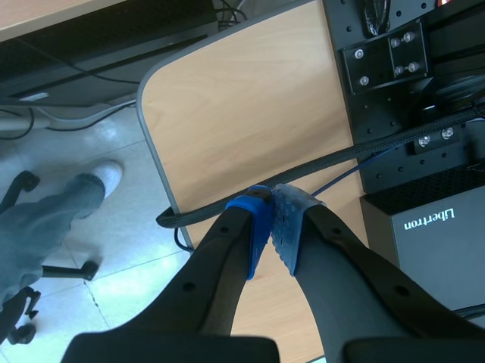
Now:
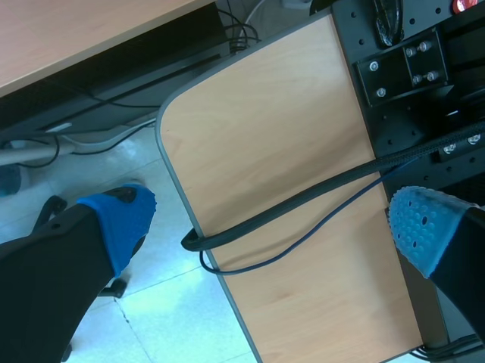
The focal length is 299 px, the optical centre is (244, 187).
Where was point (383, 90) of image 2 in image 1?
[366, 78]
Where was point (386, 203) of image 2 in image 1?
[361, 191]
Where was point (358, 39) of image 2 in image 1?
[345, 26]
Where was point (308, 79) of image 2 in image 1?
[295, 62]
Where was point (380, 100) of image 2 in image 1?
[362, 88]
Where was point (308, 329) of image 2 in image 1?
[278, 311]
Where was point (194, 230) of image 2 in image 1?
[170, 207]
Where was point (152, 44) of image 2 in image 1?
[139, 15]
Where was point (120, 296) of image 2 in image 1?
[90, 279]
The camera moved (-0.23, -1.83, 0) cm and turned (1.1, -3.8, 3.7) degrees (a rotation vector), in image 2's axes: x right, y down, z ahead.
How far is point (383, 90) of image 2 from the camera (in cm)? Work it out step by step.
Match in image 1: (366, 78)
Lens distortion: small
Corrected for the turn = (366, 78) rotated by (-1.1, 3.8, -3.7) degrees = (381, 73)
Disparity in y = 73 - 90 = -17 px
Pixels from centre = 73 - 187 = -114 px
Depth = (focal length · move down - pixels from centre · move ahead) / disparity = (299 · (-1.83) - (-114) · 0) / (-17) = (-547.17 - 0) / (-17) = -547.17 / (-17) = 32.2 cm
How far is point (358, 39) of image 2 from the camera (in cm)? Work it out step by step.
Match in image 1: (345, 26)
Lens distortion: small
Corrected for the turn = (345, 26) rotated by (-1.1, 3.8, -3.7) degrees = (356, 23)
Disparity in y = 23 - 39 = -16 px
Pixels from centre = 23 - 187 = -164 px
Depth = (focal length · move down - pixels from centre · move ahead) / disparity = (299 · (-1.83) - (-164) · 0) / (-16) = (-547.17 - 0) / (-16) = -547.17 / (-16) = 34.2 cm
